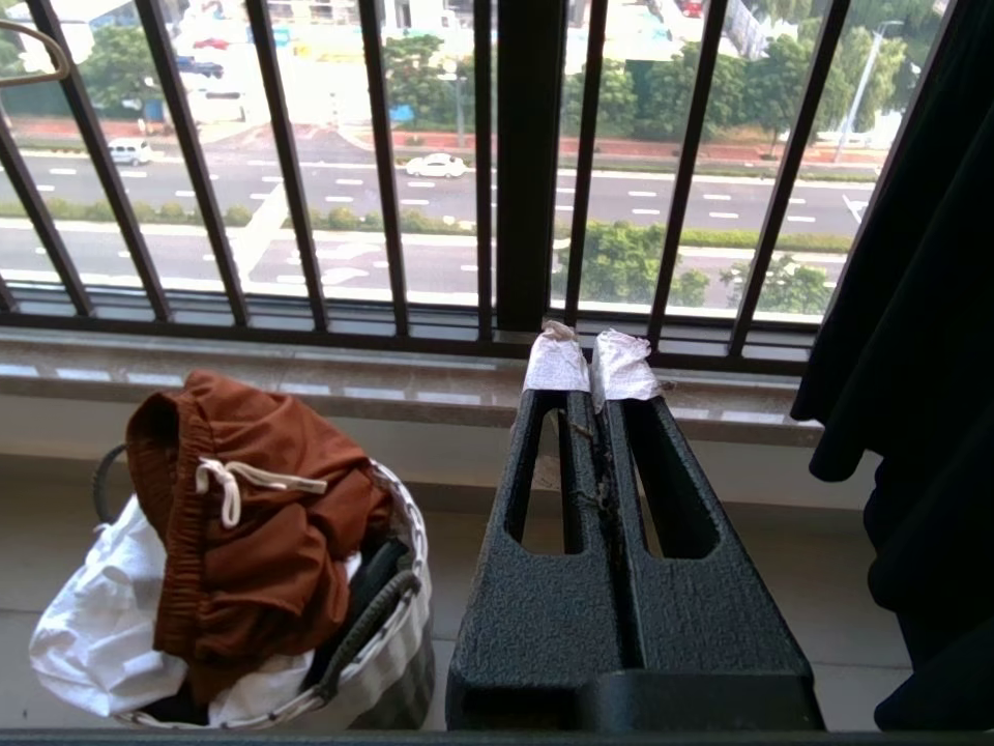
From this vantage point, how far off is the white drawstring @ [230, 469]?
A) 46 centimetres
B) 99 centimetres
C) 67 centimetres
D) 31 centimetres
C
Before I pick it up, is the rust-brown garment @ [253, 602] wider than 9 centimetres?
A) No
B) Yes
B
Distance of the laundry basket @ [373, 692] from the lens?
A) 117 centimetres
B) 71 centimetres
B
